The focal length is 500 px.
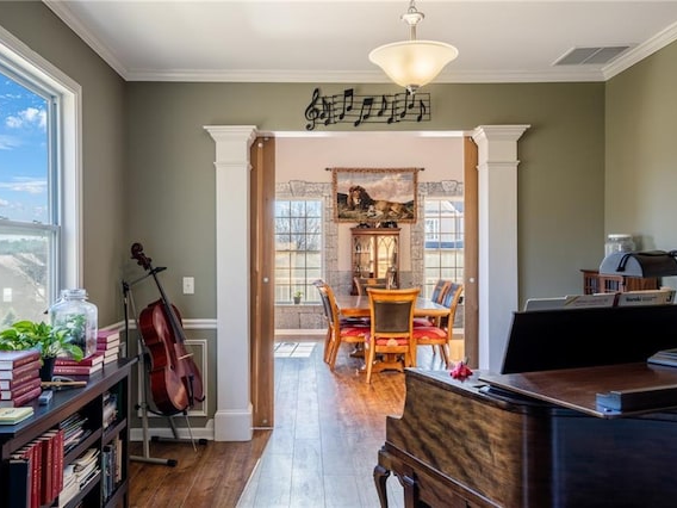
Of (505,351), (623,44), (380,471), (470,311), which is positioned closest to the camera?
(505,351)

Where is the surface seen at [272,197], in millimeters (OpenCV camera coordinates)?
(-526, -449, 3952)

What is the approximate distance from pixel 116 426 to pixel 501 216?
9.55 ft

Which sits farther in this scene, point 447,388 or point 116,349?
point 116,349

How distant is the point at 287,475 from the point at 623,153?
3.20m

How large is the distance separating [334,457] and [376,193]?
17.1 ft

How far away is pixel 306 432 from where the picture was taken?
12.6ft

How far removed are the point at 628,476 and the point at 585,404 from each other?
37cm

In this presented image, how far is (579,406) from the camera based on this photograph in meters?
1.34

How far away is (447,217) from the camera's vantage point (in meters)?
8.21

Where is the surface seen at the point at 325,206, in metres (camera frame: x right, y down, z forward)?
(-0.20, -0.76, 8.09)

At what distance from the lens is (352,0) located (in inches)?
106

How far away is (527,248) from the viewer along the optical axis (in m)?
3.83

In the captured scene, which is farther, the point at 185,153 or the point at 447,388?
the point at 185,153

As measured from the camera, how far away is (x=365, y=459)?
11.0ft

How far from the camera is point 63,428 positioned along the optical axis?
6.83 feet

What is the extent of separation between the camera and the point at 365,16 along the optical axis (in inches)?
111

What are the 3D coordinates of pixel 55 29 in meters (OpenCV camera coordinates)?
(-1.54, -1.22, 2.67)

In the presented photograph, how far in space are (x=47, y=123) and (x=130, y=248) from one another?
1.17 metres

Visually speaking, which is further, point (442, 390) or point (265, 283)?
point (265, 283)

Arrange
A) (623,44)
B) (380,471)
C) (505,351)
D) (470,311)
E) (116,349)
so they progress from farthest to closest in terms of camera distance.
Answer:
(470,311) → (623,44) → (116,349) → (380,471) → (505,351)

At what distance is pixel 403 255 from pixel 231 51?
5.23 m

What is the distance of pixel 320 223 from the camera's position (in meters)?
8.14
